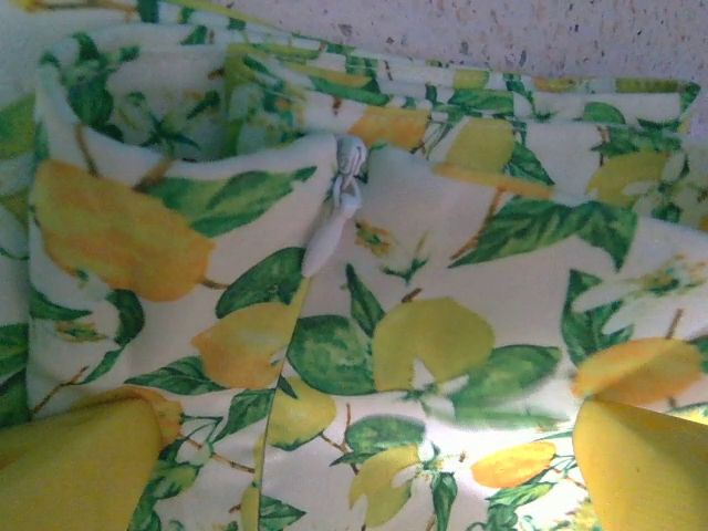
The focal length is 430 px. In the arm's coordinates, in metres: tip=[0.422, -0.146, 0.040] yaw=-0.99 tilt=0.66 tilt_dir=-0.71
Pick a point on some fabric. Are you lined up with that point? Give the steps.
Fabric: at (389, 392)
Where the gripper would land, going straight down: (357, 420)
Gap right in the image ≈ 0.006 m
Gap up in the image ≈ 0.007 m
Image right, in the arm's axes = (cos(yaw), sin(yaw)) = (cos(-0.99), sin(-0.99)) = (0.549, -0.836)
Image up, in the arm's axes = (-sin(yaw), cos(yaw)) = (0.836, 0.549)
Move = gap right · image right + gap up · image up = 0.006 · (0.549, -0.836) + 0.007 · (0.836, 0.549) = (0.009, -0.001) m
Target = tip + move = (0.422, -0.146) + (0.009, -0.001) = (0.431, -0.147) m
Length of the move = √(0.009² + (-0.001)²) = 0.009 m
Lined up (within 0.02 m)? 0.009 < 0.02, so yes
